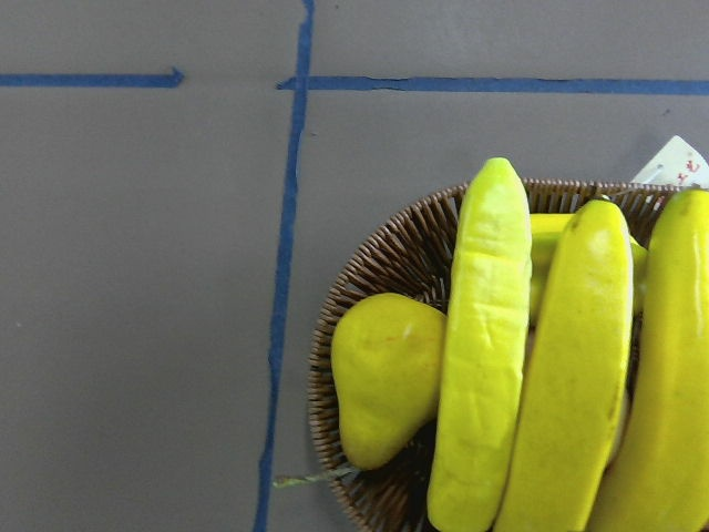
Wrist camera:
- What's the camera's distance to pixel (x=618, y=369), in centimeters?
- 20.7 centimeters, roughly.
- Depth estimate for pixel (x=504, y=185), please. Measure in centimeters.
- Its depth is about 24.1 centimeters.
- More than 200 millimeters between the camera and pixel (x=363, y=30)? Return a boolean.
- True
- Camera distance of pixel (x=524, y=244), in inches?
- It's roughly 9.1 inches from the lens.
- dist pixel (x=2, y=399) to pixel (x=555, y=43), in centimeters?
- roughly 44.8 centimeters
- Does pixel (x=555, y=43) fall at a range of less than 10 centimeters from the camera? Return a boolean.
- False
